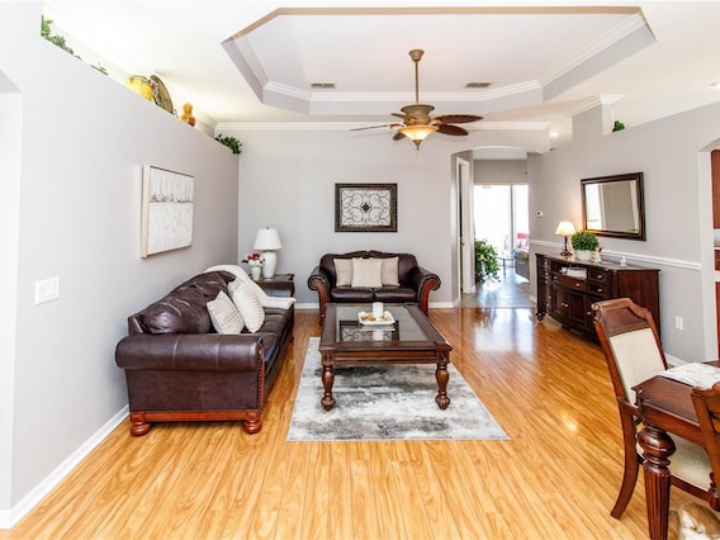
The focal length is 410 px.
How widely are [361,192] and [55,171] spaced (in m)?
4.86

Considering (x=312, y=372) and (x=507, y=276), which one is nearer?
(x=312, y=372)

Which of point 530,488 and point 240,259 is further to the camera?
point 240,259

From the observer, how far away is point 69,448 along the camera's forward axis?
7.81ft

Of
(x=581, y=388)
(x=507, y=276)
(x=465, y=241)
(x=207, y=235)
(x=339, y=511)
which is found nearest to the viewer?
(x=339, y=511)

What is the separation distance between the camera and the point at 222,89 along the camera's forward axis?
474cm

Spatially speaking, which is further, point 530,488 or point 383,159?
point 383,159

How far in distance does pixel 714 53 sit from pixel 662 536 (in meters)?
4.21

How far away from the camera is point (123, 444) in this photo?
8.66 feet

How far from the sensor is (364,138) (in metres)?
6.70

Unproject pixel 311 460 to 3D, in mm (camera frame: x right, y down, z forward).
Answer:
(-292, 1141, 2448)

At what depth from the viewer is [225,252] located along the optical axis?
5.88 meters

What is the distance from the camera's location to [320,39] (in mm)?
3971

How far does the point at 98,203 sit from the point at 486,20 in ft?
11.4

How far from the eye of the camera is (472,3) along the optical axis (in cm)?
282

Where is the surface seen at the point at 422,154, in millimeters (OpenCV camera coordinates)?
(1032, -1910, 6741)

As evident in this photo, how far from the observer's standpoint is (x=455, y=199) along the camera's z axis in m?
7.12

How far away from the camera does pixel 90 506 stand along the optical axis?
2.04 m

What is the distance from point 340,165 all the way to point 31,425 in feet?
17.9

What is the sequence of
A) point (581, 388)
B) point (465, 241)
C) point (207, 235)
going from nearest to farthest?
point (581, 388)
point (207, 235)
point (465, 241)

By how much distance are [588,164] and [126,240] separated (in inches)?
218

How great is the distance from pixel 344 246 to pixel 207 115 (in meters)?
2.82

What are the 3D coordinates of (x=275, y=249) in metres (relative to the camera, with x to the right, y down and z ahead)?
(-1.24, -0.31, 5.99)
